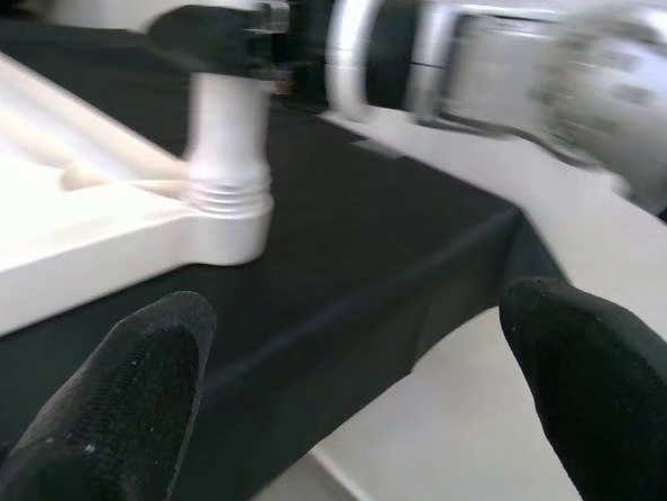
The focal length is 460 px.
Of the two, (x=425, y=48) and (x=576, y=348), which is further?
(x=425, y=48)

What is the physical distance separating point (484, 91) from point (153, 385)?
0.185 m

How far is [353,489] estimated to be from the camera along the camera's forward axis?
896mm

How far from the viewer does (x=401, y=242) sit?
0.376m

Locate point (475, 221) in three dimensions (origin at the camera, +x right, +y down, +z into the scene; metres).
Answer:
(0.136, -0.028, 0.444)

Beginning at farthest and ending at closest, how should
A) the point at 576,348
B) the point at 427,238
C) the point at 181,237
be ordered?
the point at 427,238
the point at 181,237
the point at 576,348

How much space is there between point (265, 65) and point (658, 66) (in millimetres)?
159

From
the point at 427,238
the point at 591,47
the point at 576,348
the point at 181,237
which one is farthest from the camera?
the point at 427,238

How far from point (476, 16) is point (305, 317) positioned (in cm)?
17.4

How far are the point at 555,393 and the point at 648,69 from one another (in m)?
0.144

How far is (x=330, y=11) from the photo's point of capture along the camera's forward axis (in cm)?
20.1

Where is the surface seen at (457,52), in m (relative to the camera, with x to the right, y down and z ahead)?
(0.053, -0.085, 0.198)

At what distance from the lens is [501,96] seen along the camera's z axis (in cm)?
19.8

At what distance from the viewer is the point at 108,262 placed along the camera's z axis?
23.3cm

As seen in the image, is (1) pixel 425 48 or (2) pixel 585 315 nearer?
(2) pixel 585 315

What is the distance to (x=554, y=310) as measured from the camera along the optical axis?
3.32 inches

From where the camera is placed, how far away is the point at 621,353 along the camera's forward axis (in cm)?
6.8

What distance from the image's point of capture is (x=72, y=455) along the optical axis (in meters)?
0.054

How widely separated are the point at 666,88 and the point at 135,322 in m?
0.186

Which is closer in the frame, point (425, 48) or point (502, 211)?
point (425, 48)

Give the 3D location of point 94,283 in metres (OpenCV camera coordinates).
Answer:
(-0.120, 0.017, 0.229)

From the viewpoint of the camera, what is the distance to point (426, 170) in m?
0.540

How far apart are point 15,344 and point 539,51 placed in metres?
0.255
